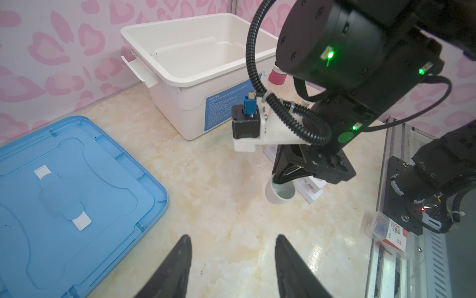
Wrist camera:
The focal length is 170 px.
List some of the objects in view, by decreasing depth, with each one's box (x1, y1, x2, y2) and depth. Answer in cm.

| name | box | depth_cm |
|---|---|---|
| white plastic storage bin | [121, 13, 277, 140] | 51.9 |
| blue plastic lid | [0, 116, 168, 298] | 29.8 |

